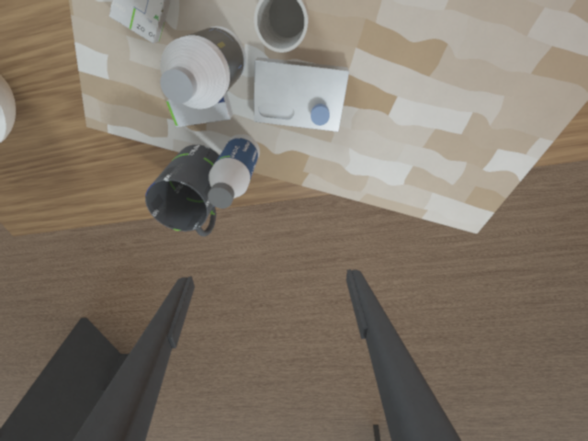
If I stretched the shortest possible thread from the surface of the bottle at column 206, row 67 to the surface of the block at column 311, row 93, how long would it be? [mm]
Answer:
15 mm
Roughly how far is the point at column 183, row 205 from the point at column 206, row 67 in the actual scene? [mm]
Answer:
244 mm
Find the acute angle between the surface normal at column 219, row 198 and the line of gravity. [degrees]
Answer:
0°
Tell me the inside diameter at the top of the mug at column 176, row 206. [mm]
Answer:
83 mm
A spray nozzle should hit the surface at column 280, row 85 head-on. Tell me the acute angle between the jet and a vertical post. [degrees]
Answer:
0°
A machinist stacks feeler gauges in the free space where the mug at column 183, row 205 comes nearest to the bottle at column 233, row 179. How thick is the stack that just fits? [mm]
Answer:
12 mm
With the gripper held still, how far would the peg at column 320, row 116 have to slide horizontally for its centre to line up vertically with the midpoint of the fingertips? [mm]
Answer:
37 mm
